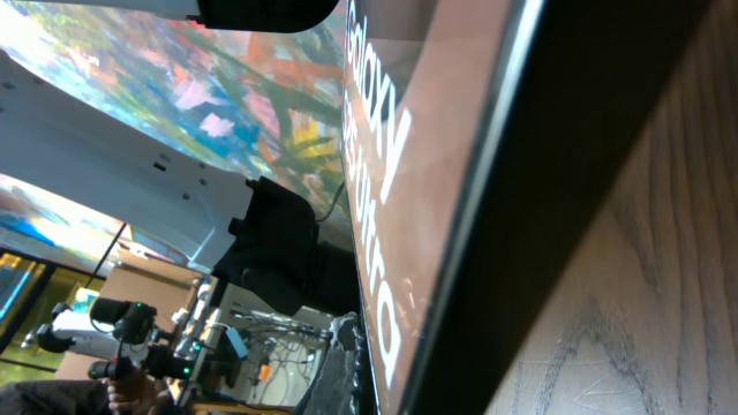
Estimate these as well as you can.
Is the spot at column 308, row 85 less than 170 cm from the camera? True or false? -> true
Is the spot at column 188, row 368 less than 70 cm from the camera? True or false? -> false
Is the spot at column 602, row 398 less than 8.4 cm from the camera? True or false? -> false
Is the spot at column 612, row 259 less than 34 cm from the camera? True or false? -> true
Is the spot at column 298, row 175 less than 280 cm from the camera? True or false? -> true
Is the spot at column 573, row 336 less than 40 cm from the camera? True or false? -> true
